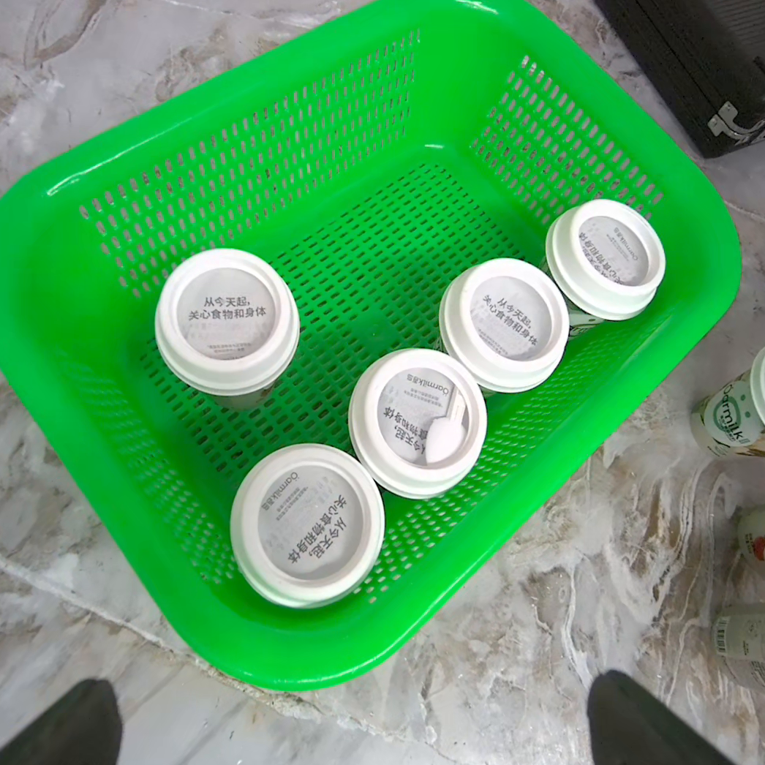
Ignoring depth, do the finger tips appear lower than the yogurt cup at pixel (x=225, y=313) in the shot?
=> yes
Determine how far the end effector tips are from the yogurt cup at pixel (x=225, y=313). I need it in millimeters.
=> approximately 195 millimeters
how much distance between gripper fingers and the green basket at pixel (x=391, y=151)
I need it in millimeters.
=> approximately 376 millimeters
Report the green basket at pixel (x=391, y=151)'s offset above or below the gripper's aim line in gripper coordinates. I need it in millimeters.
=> up by 90 millimeters
